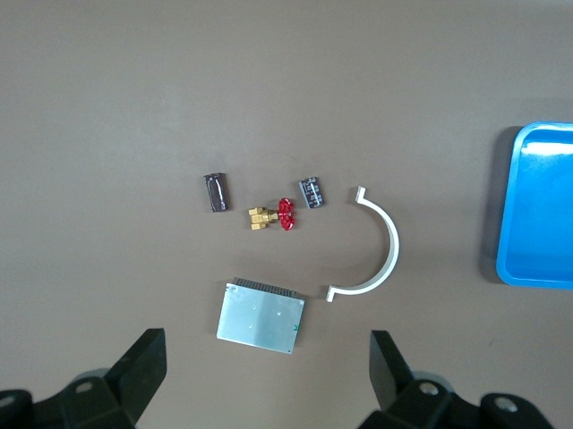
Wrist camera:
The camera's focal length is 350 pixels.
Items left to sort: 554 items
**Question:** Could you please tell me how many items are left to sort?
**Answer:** 554 items

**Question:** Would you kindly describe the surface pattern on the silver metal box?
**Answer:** It has a mostly plain, shiny face with a dark, perforated-looking strip along one edge.

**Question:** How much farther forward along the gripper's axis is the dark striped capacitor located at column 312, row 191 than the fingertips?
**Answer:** 0.398 m

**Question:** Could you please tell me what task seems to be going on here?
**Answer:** Picking up small parts, perhaps for sorting

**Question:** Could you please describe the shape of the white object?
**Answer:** It is a curved arc with short bent ends, like a handle.

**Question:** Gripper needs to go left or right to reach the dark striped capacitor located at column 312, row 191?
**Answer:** right

